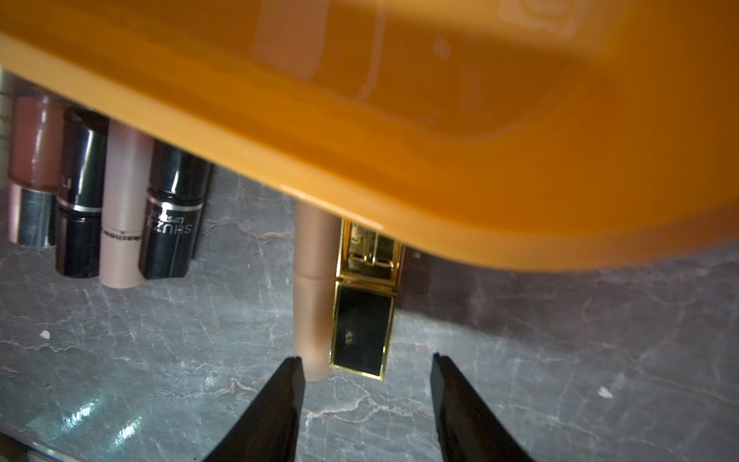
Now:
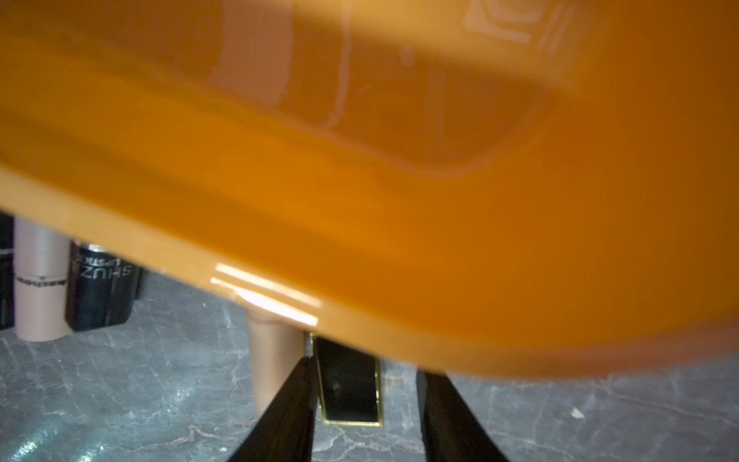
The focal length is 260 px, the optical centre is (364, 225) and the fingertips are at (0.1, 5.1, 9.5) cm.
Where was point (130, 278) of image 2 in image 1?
[189, 238]
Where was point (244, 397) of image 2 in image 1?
[279, 354]
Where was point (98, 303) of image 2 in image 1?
[165, 255]
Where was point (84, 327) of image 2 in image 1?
[153, 275]
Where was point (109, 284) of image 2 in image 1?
[174, 239]
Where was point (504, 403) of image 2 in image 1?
[527, 376]
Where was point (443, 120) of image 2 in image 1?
[474, 95]
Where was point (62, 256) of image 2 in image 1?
[139, 215]
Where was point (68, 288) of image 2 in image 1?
[142, 241]
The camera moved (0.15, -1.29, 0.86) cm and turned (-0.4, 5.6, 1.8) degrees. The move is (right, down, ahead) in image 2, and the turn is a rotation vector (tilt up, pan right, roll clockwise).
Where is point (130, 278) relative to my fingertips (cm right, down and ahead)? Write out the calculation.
Same point in image 1: (189, 238)
Lens distortion: small
Corrected for the turn = (189, 238) rotated by (0.4, -5.6, -1.8) degrees = (150, 243)
Parallax in y = 243 - 278 = -35 px
Pixels from centre = 243 - 225 = 18 px
Depth = (focal length × move down - pixels from centre × move ahead) / parallax = (260 × (-1.29) - 18 × 0.86) / (-35) = (-335.4 - 15.48) / (-35) = -350.88 / (-35) = 10.0 cm
Right of the camera = (x - centre x) × depth / focal length = (130 - 364) × 10.0 / 260 = -9.0 cm
Down from the camera = (y - centre y) × depth / focal length = (278 - 225) × 10.0 / 260 = 2.0 cm
Offset = (right, down, depth) - fingertips = (-9.0, 2.0, 10.0) - (0.1, 5.1, 9.5) = (-9.1, -3.1, 0.5) cm
Is that point where the fingertips would close? no
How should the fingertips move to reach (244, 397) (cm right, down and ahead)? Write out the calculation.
Same point in image 1: (279, 354)
Lens distortion: small
Corrected for the turn = (279, 354) rotated by (0.4, -5.6, -1.8) degrees = (255, 360)
Parallax in y = 360 - 397 = -37 px
Pixels from centre = 360 - 225 = 135 px
Depth = (focal length × move down - pixels from centre × move ahead) / parallax = (260 × (-1.29) - 135 × 0.86) / (-37) = (-335.4 - 116.1) / (-37) = -451.5 / (-37) = 12.2 cm
Right of the camera ≈ -5.7 cm
Down from the camera ≈ 7.5 cm
Offset = (right, down, depth) - fingertips = (-5.7, 7.5, 12.2) - (0.1, 5.1, 9.5) = (-5.8, 2.4, 2.7) cm
Is that point where the fingertips would close? no
